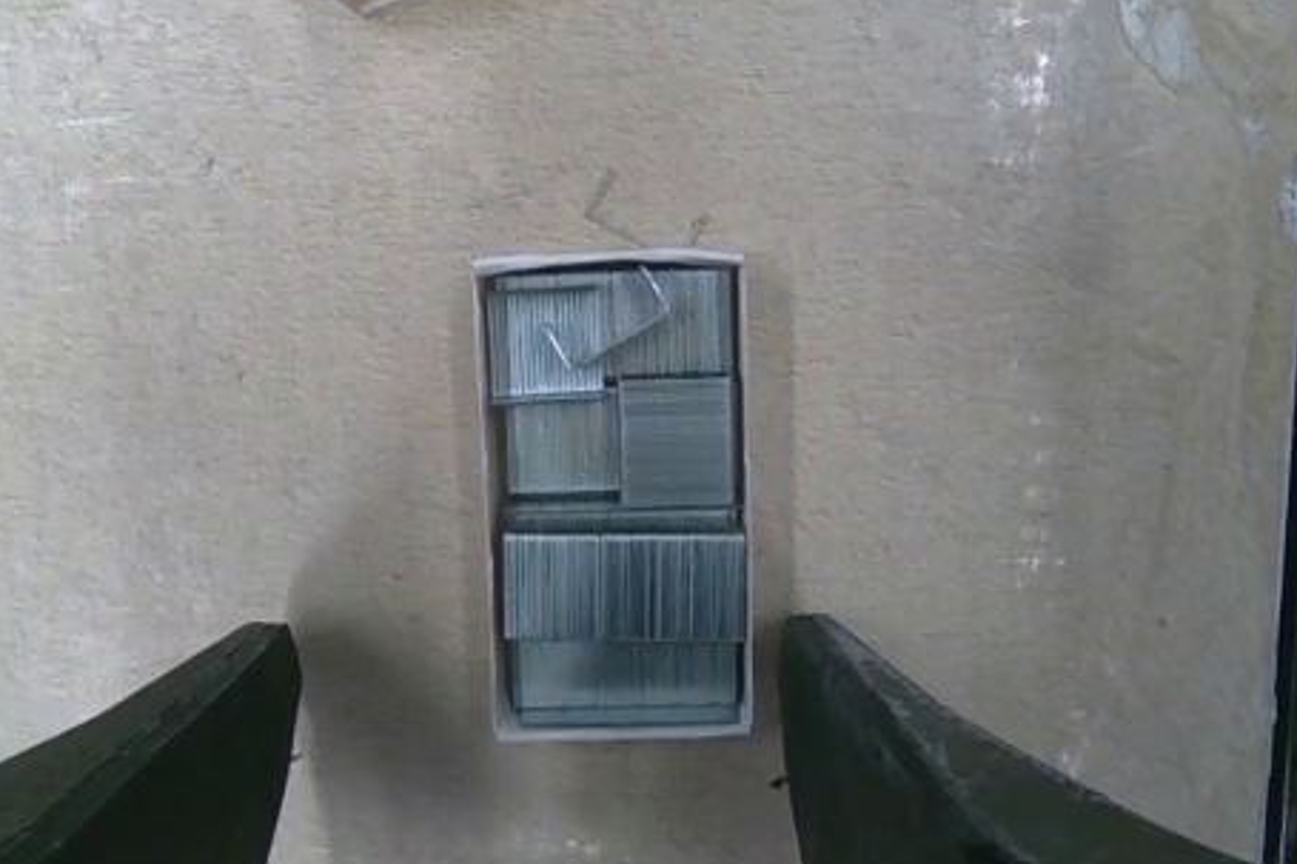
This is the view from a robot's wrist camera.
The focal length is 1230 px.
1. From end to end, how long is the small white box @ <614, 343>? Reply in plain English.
A ruler laid along the small white box @ <614, 343> would read about 0.055 meters.
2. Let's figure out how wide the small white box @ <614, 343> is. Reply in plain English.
The real-world width of the small white box @ <614, 343> is close to 0.030 meters.
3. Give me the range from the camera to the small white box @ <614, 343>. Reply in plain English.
The small white box @ <614, 343> is at a depth of 0.137 meters.
